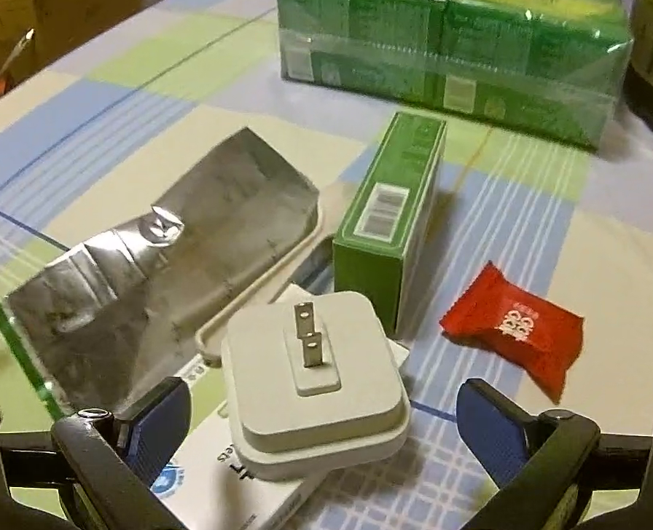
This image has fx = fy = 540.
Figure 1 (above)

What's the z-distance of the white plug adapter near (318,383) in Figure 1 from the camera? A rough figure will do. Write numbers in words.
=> eighteen centimetres
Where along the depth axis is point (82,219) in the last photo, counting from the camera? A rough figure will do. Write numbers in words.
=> thirty-two centimetres
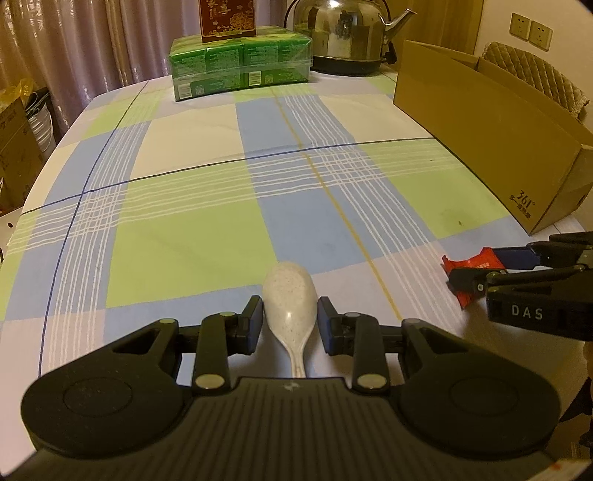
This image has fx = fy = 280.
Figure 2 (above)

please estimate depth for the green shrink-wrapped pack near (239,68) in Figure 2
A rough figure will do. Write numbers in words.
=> forty-three centimetres
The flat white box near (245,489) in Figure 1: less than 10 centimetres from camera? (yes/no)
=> no
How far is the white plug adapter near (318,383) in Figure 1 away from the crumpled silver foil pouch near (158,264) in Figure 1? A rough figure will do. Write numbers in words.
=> nine centimetres
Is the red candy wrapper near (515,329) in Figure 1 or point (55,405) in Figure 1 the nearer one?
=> point (55,405) in Figure 1
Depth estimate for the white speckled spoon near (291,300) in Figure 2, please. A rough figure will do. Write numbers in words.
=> fifteen centimetres
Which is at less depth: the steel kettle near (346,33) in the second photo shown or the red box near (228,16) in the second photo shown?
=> the red box
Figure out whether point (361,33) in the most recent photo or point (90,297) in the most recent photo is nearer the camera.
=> point (90,297) in the most recent photo
